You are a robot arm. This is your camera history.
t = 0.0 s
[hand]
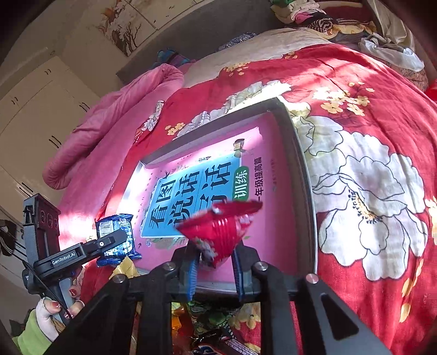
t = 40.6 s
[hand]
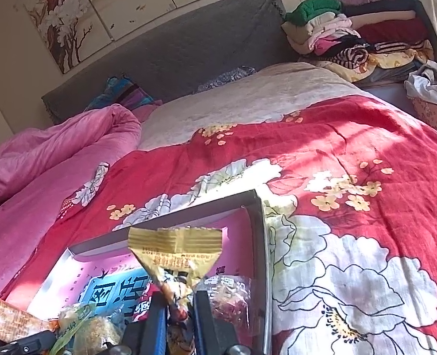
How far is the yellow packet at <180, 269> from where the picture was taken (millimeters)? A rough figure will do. It's roughly 109mm from the lens.
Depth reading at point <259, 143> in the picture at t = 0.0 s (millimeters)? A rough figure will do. 200mm, roughly.
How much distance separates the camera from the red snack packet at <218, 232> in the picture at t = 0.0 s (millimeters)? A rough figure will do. About 74mm from the camera.
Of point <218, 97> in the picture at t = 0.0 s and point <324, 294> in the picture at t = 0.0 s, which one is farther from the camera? Point <218, 97> in the picture at t = 0.0 s is the more distant one.
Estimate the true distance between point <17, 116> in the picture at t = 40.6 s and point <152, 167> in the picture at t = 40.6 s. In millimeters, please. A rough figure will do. It comes to 2643mm.
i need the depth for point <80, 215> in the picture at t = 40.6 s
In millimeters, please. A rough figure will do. 529mm or so.
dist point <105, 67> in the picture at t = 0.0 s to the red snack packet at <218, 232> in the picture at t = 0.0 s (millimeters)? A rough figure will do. About 2923mm, straight-line.
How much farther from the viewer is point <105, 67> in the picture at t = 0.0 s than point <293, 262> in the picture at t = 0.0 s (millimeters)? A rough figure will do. My estimate is 1459mm.
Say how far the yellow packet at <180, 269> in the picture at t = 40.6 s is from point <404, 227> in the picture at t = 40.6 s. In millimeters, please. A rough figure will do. Looks like 208mm.
